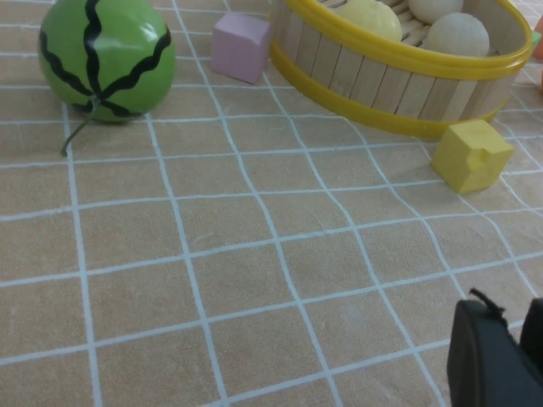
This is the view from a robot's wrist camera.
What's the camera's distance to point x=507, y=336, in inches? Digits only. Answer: 3.7
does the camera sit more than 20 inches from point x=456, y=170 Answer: no
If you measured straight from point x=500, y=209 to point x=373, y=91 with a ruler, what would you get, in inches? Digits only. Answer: 4.7
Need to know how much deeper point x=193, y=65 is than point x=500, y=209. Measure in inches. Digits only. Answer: 2.0
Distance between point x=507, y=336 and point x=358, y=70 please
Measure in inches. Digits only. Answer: 11.1
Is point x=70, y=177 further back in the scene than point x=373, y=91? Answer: no
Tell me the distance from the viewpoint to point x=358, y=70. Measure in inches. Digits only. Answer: 13.9
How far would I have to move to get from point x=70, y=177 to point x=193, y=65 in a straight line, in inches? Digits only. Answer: 5.7
